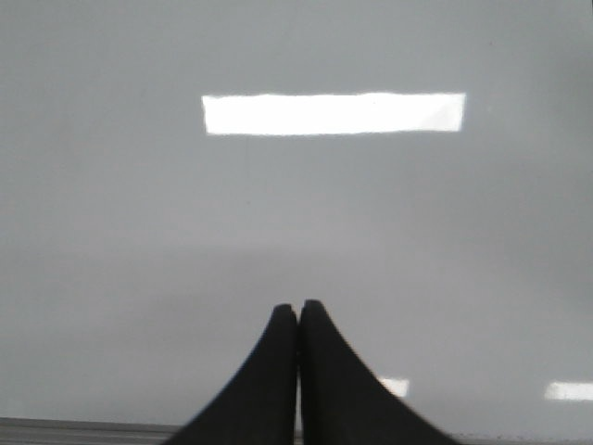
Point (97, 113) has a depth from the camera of 22 centimeters.
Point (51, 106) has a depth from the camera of 22 centimeters.
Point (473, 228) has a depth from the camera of 21 centimeters.
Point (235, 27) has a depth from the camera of 23 centimeters.
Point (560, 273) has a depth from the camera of 21 centimeters.
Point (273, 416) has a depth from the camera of 7 centimeters.
